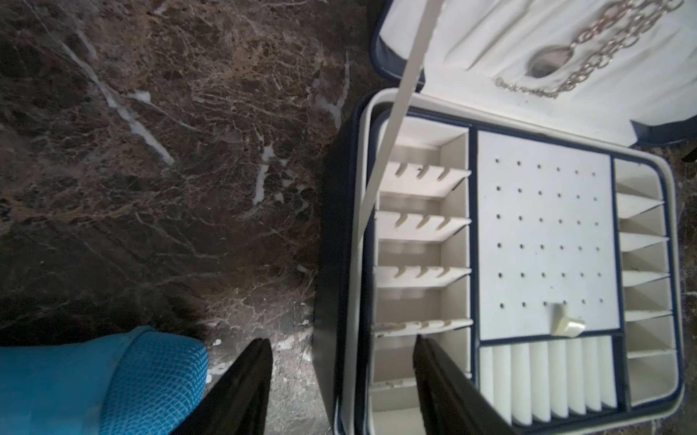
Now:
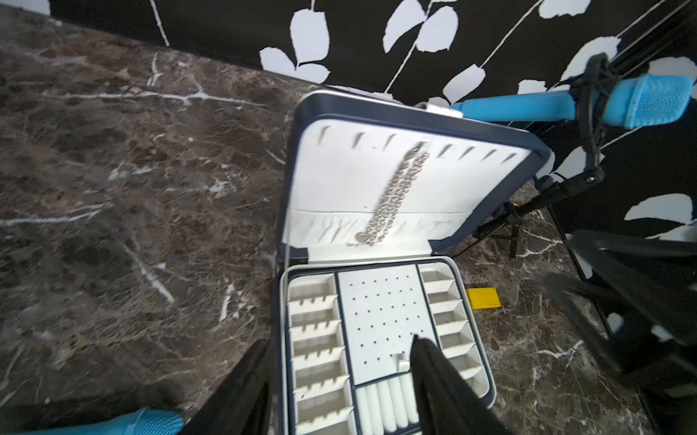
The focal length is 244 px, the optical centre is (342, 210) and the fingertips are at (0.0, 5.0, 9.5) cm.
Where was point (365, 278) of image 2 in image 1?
[524, 156]
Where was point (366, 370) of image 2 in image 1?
[501, 319]
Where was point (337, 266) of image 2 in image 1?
[475, 120]
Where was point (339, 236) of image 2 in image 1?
[494, 54]
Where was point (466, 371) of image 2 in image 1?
[639, 352]
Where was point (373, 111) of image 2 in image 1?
out of view
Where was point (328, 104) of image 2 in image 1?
out of view
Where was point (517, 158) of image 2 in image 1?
out of view
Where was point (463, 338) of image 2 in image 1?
[651, 303]
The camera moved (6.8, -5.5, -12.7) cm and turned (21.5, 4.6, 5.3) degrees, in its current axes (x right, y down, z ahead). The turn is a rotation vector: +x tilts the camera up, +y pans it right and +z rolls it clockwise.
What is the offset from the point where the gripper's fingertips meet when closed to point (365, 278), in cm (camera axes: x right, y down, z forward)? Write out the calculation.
Match in image 1: (524, 156)
Lens distortion: small
Corrected for the turn = (524, 156) rotated by (-21.5, -4.6, -5.3) degrees = (490, 234)
Shift in x = 490 - 365 = 125 px
Pixels from centre = 490 - 342 = 148 px
Depth = (focal length * move right - pixels from centre * move ahead) / shift = (244 * 6.8 - 148 * (-12.7)) / 125 = (1659.2 - (-1879.6)) / 125 = 3538.8 / 125 = 28.3 cm
Right of the camera ~ 2.7 cm
Down from the camera ~ 7.4 cm
From the fingertips = (right, down, depth) - fingertips = (2.7, 7.4, 28.3) - (0.0, 5.0, 9.5) = (2.7, 2.4, 18.8) cm
Would the fingertips close on that exact spot? no
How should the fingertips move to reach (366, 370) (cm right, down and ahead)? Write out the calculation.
Match in image 1: (501, 319)
Lens distortion: small
Corrected for the turn = (501, 319) rotated by (-21.5, -4.6, -5.3) degrees = (528, 426)
Shift in x = 528 - 366 = 162 px
Pixels from centre = 528 - 342 = 186 px
Depth = (focal length * move right - pixels from centre * move ahead) / shift = (244 * 6.8 - 186 * (-12.7)) / 162 = (1659.2 - (-2362.2)) / 162 = 4021.4 / 162 = 24.8 cm
Right of the camera ~ 2.5 cm
Down from the camera ~ 15.2 cm
From the fingertips = (right, down, depth) - fingertips = (2.5, 15.2, 24.8) - (0.0, 5.0, 9.5) = (2.5, 10.2, 15.3) cm
Would the fingertips close on that exact spot? no
